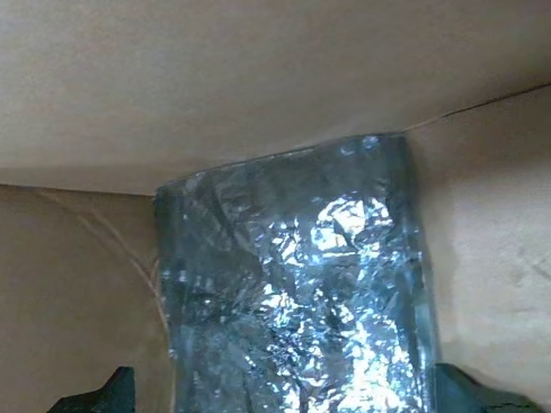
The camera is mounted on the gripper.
Tell me how far into the scene the packaging at x=298, y=316 sits, measured from the camera. Report lengths in metres.
Answer: 0.204 metres
what is distance of the surface at x=420, y=142 to the camera
Report lengths in metres.
Answer: 0.186 metres
Between the surface at x=42, y=239 and the surface at x=429, y=179, which is nearer the lens?
Answer: the surface at x=429, y=179
what depth is the surface at x=126, y=45 at
Report lengths in metres.
Answer: 0.109 metres
Quick one: depth of the surface at x=30, y=320 (metres)?
Answer: 0.221 metres
Measure the straight-line distance from the packaging at x=298, y=316 to the surface at x=280, y=153. Report lengths in metres.
Answer: 0.077 metres
Please report the distance between the lens and the surface at x=280, y=153. Report lengths in metres.
Answer: 0.212 metres
